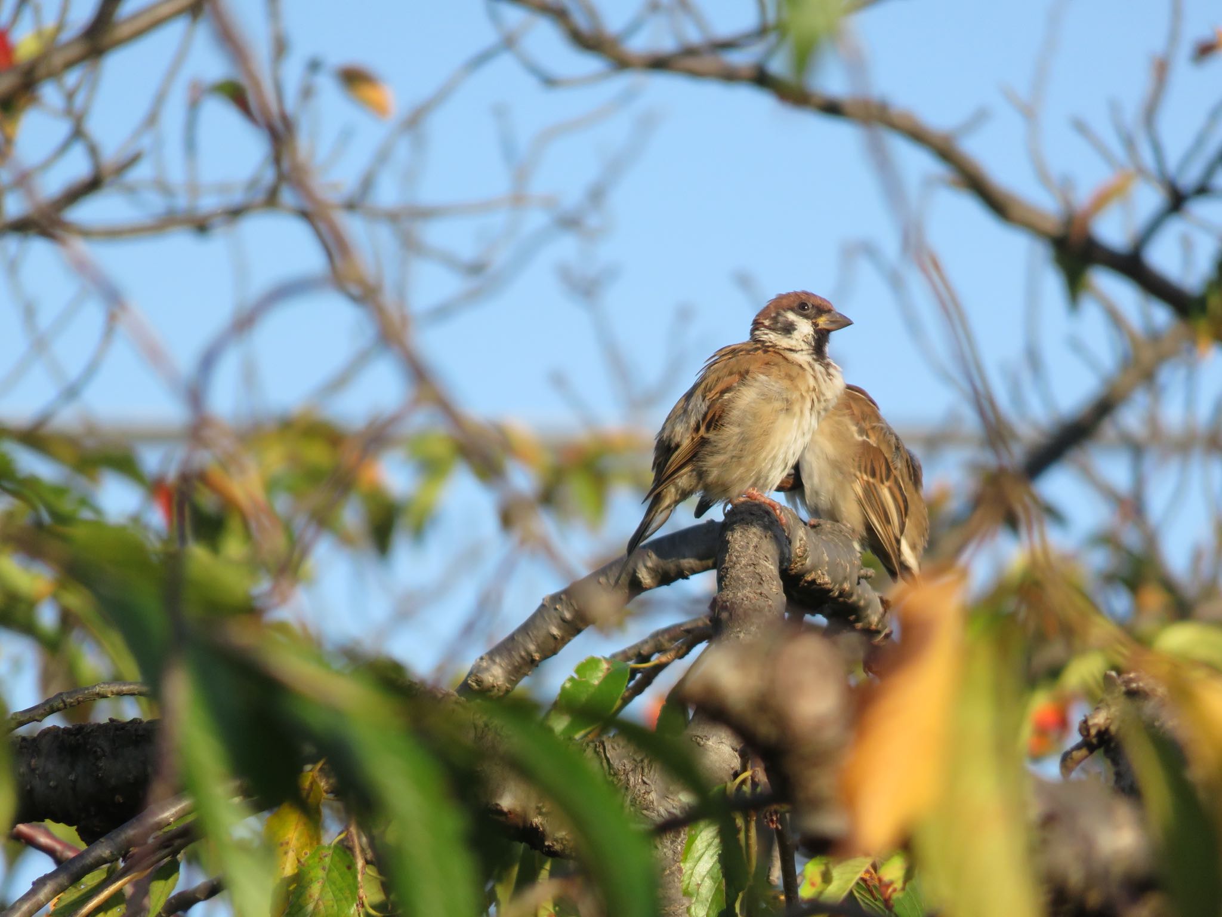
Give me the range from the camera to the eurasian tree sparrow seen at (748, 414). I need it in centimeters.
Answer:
71 centimeters
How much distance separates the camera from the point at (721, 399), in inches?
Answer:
28 inches
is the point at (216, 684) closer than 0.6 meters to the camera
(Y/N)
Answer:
Y
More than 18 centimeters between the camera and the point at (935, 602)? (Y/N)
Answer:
Y
